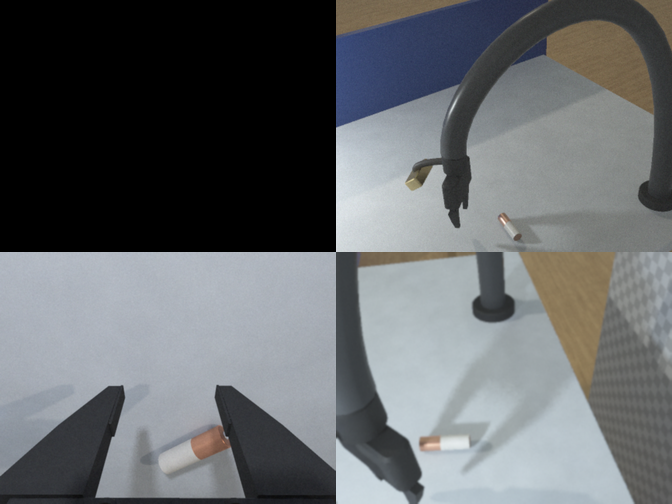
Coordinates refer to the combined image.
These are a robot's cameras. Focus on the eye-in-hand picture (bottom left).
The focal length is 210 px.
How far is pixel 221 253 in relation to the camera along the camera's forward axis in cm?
11.1

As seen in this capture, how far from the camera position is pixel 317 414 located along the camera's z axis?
0.587ft

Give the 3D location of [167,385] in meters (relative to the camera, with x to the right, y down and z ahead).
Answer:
(-0.001, 0.006, 0.165)

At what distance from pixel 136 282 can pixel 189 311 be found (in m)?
0.036

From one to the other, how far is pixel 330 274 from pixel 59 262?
0.495 feet

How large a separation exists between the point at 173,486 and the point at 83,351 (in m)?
0.200

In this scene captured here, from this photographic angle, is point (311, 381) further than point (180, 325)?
Yes

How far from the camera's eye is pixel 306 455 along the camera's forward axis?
0.075 metres

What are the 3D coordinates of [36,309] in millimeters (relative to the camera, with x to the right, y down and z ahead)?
(-83, -44, 131)

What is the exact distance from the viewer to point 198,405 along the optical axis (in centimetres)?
17.7

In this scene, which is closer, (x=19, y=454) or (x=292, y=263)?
(x=292, y=263)

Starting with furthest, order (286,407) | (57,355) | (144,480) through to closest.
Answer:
1. (144,480)
2. (286,407)
3. (57,355)

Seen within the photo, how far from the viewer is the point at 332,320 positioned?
5.15 inches

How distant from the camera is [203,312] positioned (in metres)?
0.130

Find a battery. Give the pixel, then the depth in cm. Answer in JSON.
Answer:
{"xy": [194, 450], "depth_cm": 18.5}

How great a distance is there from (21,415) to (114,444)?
3.49 inches

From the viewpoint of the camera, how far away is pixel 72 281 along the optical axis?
121mm

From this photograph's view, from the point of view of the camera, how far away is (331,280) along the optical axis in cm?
11.7
